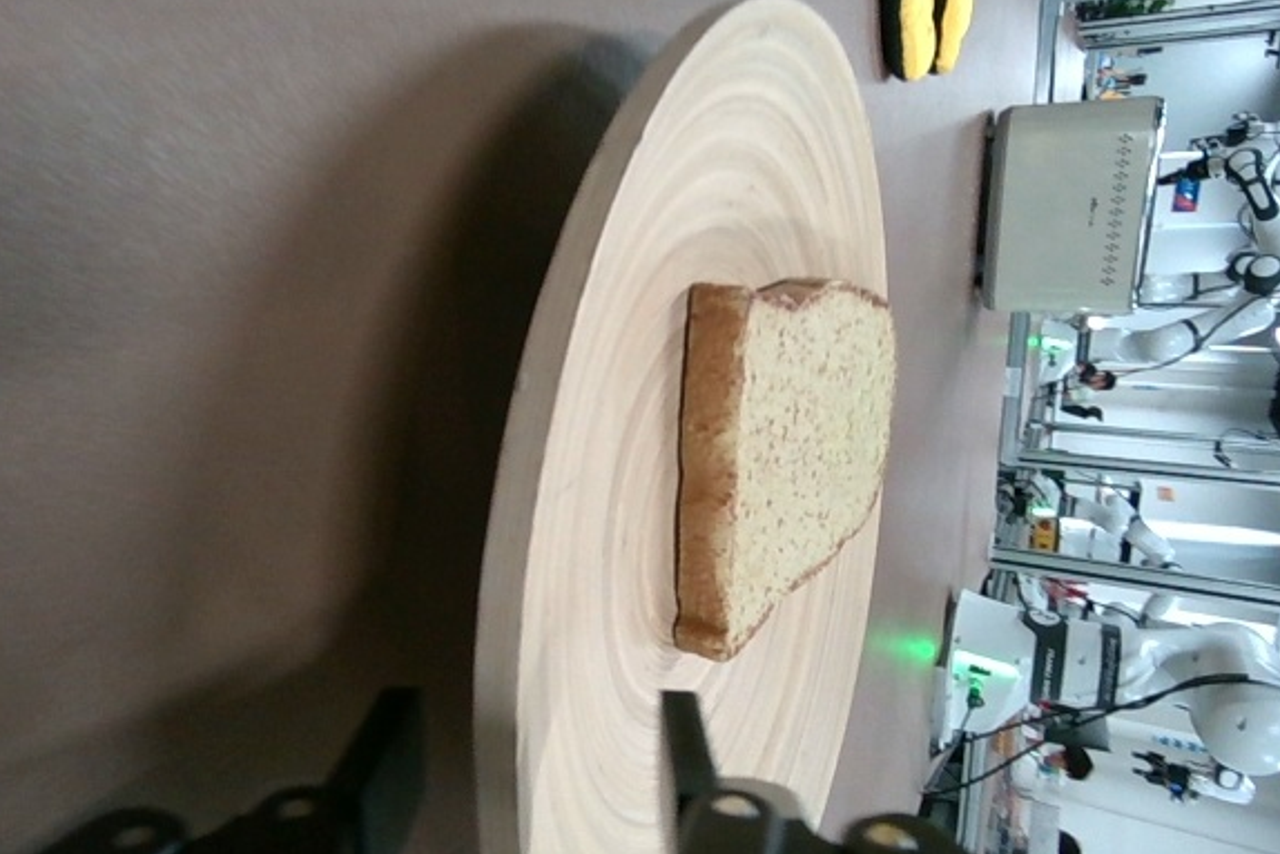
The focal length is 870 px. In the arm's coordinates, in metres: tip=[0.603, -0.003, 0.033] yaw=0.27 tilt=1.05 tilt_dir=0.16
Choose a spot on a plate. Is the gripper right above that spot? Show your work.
Plate: at (765, 168)
Going straight down, the gripper lands at: (539, 771)
Error right in the image ≈ 0.144 m
Error up in the image ≈ 0.126 m
Image right, in the arm's axes = (cos(yaw), sin(yaw)) = (cos(0.27), sin(0.27)) = (0.964, 0.267)
Image up, in the arm's axes = (-sin(yaw), cos(yaw)) = (-0.267, 0.964)
Move = error right × image right + error up × image up = 0.144 × (0.964, 0.267) + 0.126 × (-0.267, 0.964) = (0.105, 0.160) m
Goal = tip + move = (0.603, -0.003) + (0.105, 0.160) = (0.708, 0.157) m
Distance to move = √(0.105² + 0.160²) = 0.191 m
Lined up (within 0.02 m)? 0.191 ≥ 0.02, so no
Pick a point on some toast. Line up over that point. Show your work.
Toast: at (799, 460)
Going straight down, the gripper lands at: (539, 771)
Error right in the image ≈ 0.168 m
Error up in the image ≈ 0.029 m
Image right, in the arm's axes = (cos(yaw), sin(yaw)) = (cos(0.27), sin(0.27)) = (0.964, 0.267)
Image up, in the arm's axes = (-sin(yaw), cos(yaw)) = (-0.267, 0.964)
Move = error right × image right + error up × image up = 0.168 × (0.964, 0.267) + 0.029 × (-0.267, 0.964) = (0.154, 0.073) m
Goal = tip + move = (0.603, -0.003) + (0.154, 0.073) = (0.757, 0.070) m
Distance to move = √(0.154² + 0.073²) = 0.170 m
Already lined up (within 0.02 m)? 0.170 ≥ 0.02, so no
